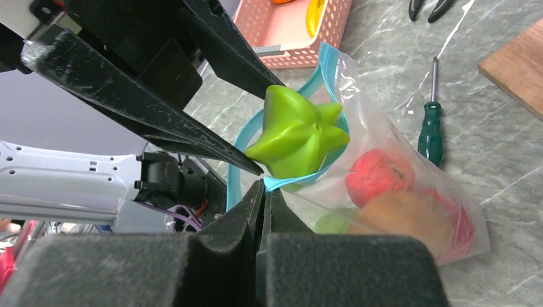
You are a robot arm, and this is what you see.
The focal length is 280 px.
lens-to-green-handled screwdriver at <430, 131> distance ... 33.8 cm
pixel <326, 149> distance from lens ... 13.4 cm
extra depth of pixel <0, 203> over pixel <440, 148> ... 23.7 cm
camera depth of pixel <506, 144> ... 30.6 cm
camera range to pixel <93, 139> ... 67.4 cm
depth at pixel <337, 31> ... 44.9 cm
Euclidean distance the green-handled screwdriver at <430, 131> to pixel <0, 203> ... 80.1 cm
